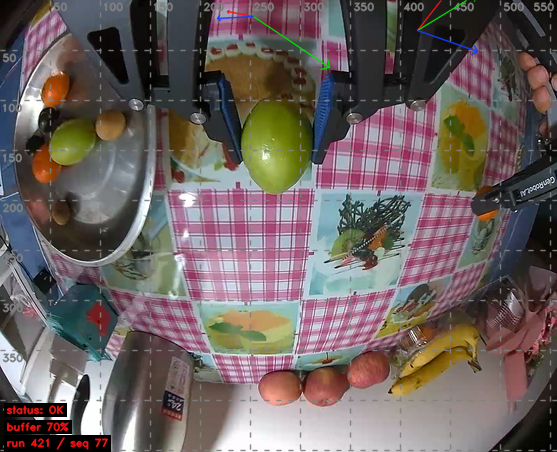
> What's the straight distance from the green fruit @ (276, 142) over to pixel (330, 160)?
8.6 cm.
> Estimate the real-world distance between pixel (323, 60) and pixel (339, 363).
43.0 cm.
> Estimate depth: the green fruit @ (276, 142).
9.0 cm.
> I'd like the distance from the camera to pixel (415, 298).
24.6 cm.
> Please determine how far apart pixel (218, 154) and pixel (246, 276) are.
11.7 cm.
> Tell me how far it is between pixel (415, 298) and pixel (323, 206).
21.8 cm.
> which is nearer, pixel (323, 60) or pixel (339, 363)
Pixel (323, 60).
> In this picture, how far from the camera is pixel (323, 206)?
17.8 cm.
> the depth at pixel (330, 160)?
16.4 cm.
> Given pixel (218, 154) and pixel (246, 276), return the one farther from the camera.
Pixel (246, 276).
